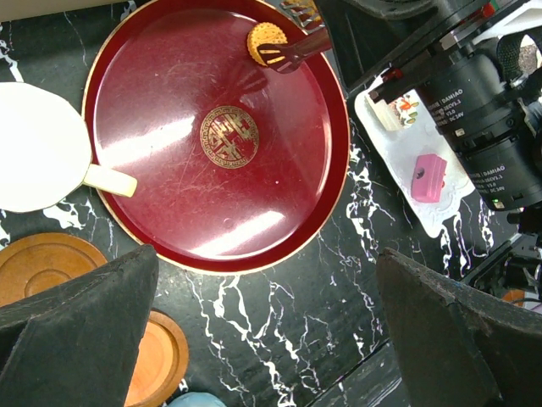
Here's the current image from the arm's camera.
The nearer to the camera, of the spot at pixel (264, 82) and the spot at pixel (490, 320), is the spot at pixel (490, 320).
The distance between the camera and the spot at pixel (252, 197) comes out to 16.9 in.
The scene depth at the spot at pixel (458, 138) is 9.6 in.
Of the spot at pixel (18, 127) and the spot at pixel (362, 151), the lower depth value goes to the spot at pixel (18, 127).
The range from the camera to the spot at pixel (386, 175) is 20.8 in.
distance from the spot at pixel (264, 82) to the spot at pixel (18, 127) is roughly 10.6 in
